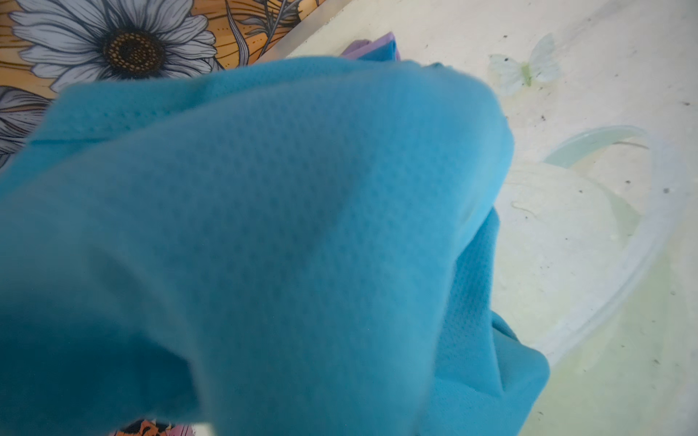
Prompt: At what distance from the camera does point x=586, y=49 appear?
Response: 164 mm

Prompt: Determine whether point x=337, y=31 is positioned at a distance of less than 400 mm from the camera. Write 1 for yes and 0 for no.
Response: 1

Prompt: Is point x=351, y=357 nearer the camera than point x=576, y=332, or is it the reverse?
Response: Point x=351, y=357

